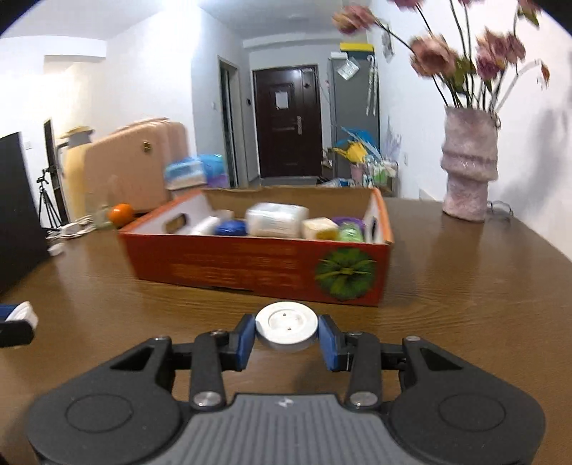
how far away is the spot at pixel column 116, row 60 from the camera in this shot
Tell me briefly.
Answer:
About 213 cm.
Can you tell how far the spot at pixel column 348, row 268 is from the camera? Tell me briefly.
Answer:
Depth: 24 cm.
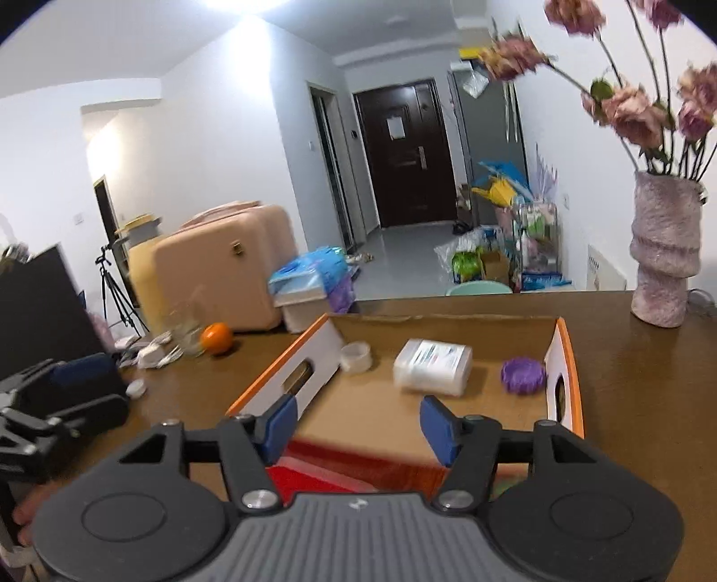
how far away is the spot at pixel column 541, row 264 from the camera in this shot
Tell me briefly.
Answer:
About 184 cm.
Can you tell how far the spot at pixel column 627, row 235 is from the camera? Tell me briefly.
Answer:
Depth: 82 cm.
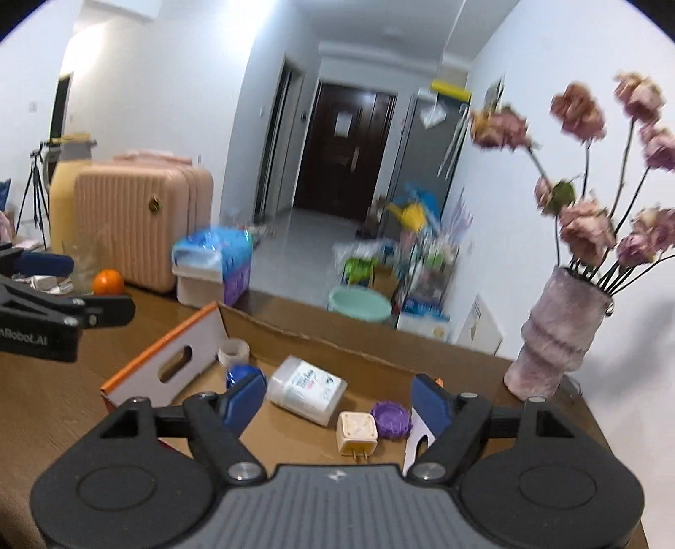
how far away is the spot at pixel column 592, row 384 from the camera in this shot
Tell me briefly.
Answer:
About 51 cm.
Can you tell how far the spot at pixel column 163, row 158 is from the camera? Tell me briefly.
Answer:
Depth: 49 cm.
